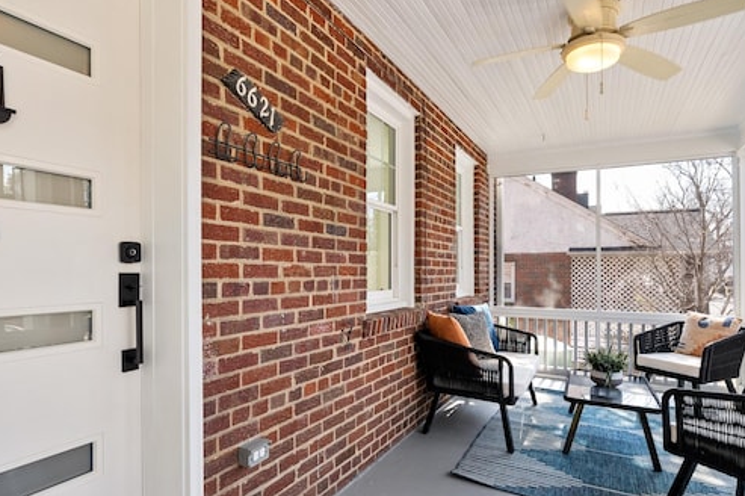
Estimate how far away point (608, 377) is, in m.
2.81
